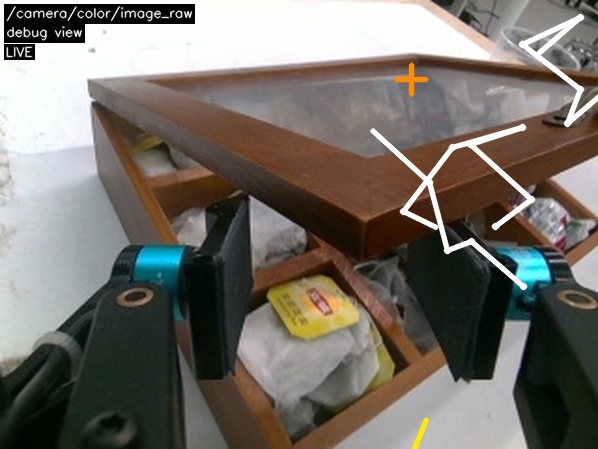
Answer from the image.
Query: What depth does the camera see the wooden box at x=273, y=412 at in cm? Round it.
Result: 13 centimetres
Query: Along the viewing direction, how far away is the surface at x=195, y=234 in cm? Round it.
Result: 18 centimetres
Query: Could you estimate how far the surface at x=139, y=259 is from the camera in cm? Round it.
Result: 8 centimetres
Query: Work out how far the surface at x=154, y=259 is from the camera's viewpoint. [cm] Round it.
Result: 8 centimetres
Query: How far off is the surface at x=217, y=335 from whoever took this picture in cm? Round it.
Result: 8 centimetres
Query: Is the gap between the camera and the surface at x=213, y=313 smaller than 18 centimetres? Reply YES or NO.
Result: YES
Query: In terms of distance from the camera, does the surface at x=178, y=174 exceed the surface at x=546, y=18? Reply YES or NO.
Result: NO
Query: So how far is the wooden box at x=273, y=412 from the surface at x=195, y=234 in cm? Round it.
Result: 8 centimetres
